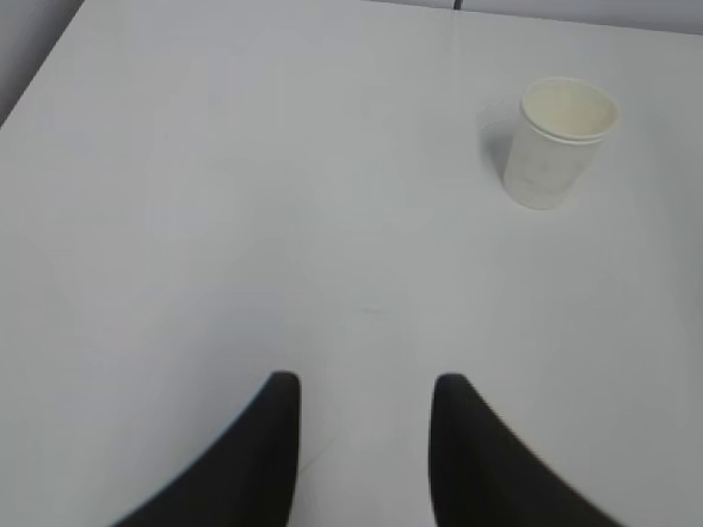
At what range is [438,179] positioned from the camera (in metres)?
0.496

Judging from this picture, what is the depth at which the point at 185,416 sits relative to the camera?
1.177ft

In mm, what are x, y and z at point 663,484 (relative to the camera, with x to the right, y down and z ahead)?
(184, 131, 351)

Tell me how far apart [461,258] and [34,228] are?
0.317 meters

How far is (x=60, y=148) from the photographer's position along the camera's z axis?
0.487 metres

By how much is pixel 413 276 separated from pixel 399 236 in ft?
0.126

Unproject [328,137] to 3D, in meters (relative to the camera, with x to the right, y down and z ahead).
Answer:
(-0.020, -0.112, 0.519)

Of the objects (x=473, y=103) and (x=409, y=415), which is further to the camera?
(x=473, y=103)

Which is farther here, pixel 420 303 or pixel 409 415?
pixel 420 303

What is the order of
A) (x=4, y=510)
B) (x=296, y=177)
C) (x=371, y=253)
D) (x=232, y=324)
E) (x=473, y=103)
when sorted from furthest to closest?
(x=473, y=103) → (x=296, y=177) → (x=371, y=253) → (x=232, y=324) → (x=4, y=510)

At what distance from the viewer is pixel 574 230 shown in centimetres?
47.0

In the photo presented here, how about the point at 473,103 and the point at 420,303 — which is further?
the point at 473,103

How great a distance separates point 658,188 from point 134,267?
0.433 m

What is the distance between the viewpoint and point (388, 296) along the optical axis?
0.420 metres

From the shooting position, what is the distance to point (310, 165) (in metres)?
0.497

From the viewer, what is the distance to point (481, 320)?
413 millimetres

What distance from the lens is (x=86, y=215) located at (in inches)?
17.61

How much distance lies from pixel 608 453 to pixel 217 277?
0.279m

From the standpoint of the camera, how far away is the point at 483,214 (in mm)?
476

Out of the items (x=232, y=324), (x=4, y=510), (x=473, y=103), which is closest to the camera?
(x=4, y=510)

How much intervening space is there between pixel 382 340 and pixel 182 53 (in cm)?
36.7

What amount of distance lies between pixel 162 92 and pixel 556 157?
1.154ft

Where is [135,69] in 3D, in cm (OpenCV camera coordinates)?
(-20.4, -18.4, 55.8)
